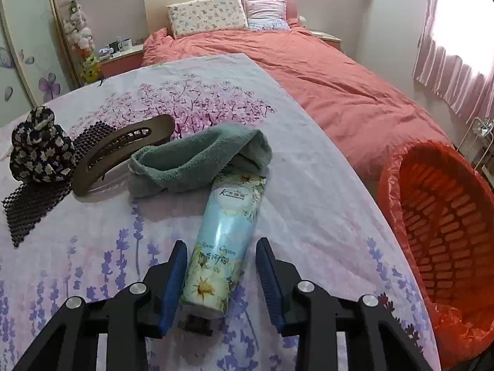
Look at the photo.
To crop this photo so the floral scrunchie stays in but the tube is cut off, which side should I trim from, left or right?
right
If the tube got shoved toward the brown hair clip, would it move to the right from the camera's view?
no
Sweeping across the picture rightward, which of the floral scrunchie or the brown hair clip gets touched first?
the floral scrunchie
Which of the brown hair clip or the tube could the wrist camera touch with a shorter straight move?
the tube
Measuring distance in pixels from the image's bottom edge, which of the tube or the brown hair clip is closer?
the tube
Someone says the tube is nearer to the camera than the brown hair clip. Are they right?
yes
